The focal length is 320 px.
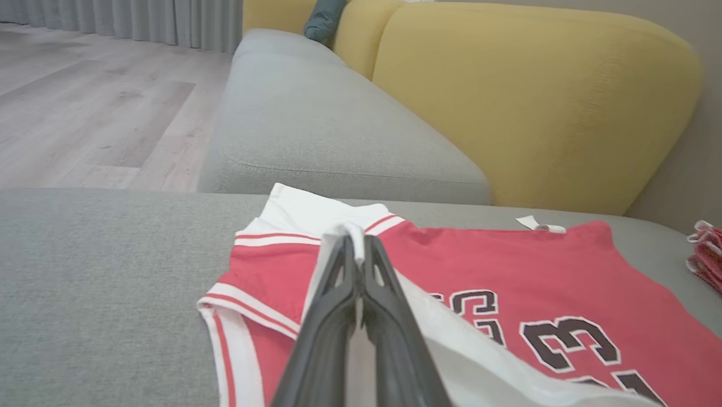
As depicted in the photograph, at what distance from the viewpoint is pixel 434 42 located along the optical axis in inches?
40.17

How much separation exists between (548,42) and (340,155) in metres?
0.470

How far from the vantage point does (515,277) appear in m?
0.283

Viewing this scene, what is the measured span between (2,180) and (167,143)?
0.506m

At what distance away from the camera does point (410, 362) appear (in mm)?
61

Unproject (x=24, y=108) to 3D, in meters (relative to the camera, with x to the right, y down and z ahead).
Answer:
(-1.402, -0.400, 1.255)

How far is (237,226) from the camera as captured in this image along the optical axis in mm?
289

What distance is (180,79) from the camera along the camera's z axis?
2070mm

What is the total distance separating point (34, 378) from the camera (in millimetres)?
146

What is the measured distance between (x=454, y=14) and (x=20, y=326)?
112.8cm

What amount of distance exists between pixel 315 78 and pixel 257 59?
340 millimetres

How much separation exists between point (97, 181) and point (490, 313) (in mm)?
1143

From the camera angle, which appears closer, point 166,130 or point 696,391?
point 696,391

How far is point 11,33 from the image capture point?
2.335 m

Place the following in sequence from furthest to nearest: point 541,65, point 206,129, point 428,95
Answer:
1. point 206,129
2. point 428,95
3. point 541,65

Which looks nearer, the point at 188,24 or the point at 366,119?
the point at 366,119

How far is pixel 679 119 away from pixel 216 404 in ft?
2.823

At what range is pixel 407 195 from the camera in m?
0.578

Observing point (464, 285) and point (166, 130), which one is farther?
point (166, 130)

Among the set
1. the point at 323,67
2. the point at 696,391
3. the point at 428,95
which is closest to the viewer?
the point at 696,391

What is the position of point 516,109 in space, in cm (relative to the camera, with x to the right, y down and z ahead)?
(32.8, -19.8, 67.8)

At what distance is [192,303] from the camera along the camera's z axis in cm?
20.3

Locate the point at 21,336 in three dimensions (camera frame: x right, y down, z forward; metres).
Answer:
(-0.191, 0.074, 0.163)
